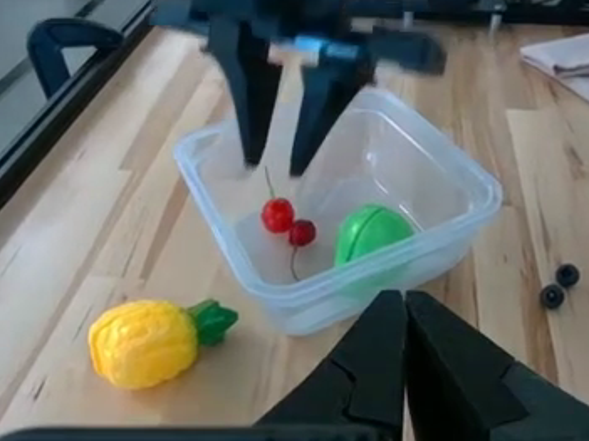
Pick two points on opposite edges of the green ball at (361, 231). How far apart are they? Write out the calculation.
Actual size: about 4.6 cm
Opposite edges: (336, 242), (402, 215)
Size in pixels = sqrt((402 - 336)^2 + (242 - 215)^2) = 71 px
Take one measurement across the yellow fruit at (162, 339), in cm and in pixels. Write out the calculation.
Actual size: about 4.4 cm
Opposite edges: (162, 300), (162, 381)
Size in pixels = 381 - 300 = 81 px
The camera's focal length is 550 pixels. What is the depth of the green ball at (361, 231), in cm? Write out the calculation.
Distance from the camera = focal length * actual size / size in pixels = 550 * 4.6 / 71 = 35.6 cm
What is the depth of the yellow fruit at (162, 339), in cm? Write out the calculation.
Distance from the camera = focal length * actual size / size in pixels = 550 * 4.4 / 81 = 29.9 cm
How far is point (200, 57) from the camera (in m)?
0.606
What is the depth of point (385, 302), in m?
0.099
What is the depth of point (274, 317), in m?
0.311
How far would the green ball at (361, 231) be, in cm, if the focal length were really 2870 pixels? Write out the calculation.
Distance from the camera = focal length * actual size / size in pixels = 2870 * 4.6 / 71 = 185.9 cm
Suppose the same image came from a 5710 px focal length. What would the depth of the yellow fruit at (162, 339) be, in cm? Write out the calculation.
Distance from the camera = focal length * actual size / size in pixels = 5710 * 4.4 / 81 = 310.2 cm
